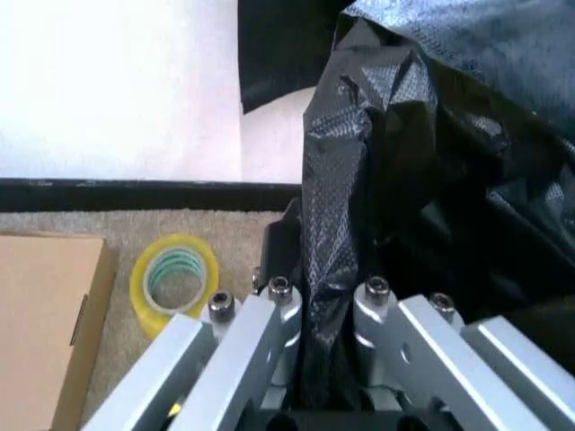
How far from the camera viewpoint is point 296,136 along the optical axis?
47.1 cm

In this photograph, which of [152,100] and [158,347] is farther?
[152,100]

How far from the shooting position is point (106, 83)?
0.37 m

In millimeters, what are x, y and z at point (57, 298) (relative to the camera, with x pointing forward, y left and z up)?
(347, 274, -73)

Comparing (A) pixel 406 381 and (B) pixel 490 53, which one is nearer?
(A) pixel 406 381

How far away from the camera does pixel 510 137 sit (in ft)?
0.39

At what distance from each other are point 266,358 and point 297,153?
0.43 m

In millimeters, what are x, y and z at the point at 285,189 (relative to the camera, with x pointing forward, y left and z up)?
(533, 0, 40)

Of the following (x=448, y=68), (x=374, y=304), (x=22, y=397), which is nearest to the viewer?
(x=374, y=304)

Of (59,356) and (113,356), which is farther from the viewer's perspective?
(113,356)

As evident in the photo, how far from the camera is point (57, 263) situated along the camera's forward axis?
0.37m

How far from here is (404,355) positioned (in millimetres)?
77

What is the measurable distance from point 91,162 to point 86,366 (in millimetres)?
222

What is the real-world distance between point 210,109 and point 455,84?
358mm

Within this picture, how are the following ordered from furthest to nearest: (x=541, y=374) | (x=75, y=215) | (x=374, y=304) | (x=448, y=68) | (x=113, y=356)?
(x=75, y=215) > (x=113, y=356) > (x=448, y=68) > (x=374, y=304) > (x=541, y=374)

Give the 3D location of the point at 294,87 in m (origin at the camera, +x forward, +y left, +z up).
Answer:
(0.367, -0.011, 0.124)

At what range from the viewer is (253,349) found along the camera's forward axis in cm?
6.8

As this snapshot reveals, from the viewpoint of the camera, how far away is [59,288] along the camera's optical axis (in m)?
0.35

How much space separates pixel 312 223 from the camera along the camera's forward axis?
10.0 cm

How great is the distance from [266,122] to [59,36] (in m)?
0.26

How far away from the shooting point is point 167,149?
0.44 metres

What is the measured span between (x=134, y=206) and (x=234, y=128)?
0.689 ft

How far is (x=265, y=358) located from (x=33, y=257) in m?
0.42
